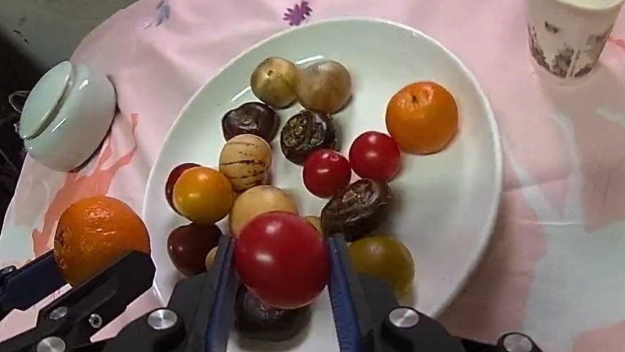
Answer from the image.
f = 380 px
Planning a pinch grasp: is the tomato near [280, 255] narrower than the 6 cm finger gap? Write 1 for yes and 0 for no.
1

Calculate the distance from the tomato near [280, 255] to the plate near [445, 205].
Somewhere around 13.9 cm.

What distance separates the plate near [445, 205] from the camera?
Roughly 20.9 cm from the viewpoint.

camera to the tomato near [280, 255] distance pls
Depth: 10.9 cm.

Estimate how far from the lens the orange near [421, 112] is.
Approximately 20.9 cm.

